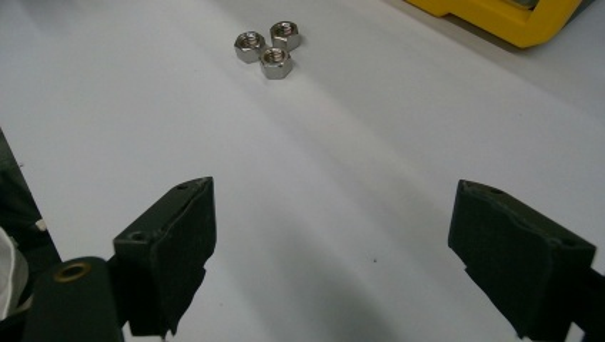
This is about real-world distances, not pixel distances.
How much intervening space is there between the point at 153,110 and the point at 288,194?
0.398 feet

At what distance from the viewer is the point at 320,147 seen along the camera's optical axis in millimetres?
192

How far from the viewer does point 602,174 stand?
0.168 metres

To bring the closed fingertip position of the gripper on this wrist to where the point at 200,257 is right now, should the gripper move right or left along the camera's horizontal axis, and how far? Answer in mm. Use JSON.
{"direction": "left", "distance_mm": 36}

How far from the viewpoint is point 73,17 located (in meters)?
0.292

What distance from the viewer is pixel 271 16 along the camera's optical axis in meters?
0.264

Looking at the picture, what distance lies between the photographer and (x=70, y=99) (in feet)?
0.769

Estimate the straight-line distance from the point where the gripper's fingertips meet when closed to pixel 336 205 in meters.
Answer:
0.061

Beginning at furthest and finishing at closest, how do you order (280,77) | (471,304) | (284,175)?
(280,77) → (284,175) → (471,304)

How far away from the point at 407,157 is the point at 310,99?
76 millimetres

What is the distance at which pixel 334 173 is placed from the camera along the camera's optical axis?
18.2cm

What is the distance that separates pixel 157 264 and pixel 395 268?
0.120m

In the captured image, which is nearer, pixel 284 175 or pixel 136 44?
pixel 284 175

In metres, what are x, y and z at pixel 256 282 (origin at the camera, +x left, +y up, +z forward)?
(0.023, -0.056, 0.155)

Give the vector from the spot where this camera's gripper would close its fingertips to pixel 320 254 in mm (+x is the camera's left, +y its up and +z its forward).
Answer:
(-1, -36, 46)

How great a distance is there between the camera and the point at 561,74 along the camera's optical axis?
20.5 centimetres

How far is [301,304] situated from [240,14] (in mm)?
239

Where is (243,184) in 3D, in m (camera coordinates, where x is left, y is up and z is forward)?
(0.035, -0.008, 0.183)

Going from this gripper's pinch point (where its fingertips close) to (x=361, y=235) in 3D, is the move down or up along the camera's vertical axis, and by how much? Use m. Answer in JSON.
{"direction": "down", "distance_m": 0.027}

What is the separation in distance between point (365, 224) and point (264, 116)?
98 millimetres

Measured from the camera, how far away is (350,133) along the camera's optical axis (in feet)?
0.640

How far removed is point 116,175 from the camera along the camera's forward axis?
0.195 m

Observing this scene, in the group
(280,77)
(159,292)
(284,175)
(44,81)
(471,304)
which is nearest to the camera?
(159,292)

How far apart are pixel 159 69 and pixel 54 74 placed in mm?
89

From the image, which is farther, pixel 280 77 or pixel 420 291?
pixel 280 77

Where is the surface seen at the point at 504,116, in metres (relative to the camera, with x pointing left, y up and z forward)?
(-0.126, 0.034, 0.192)

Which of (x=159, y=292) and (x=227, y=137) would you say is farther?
(x=227, y=137)
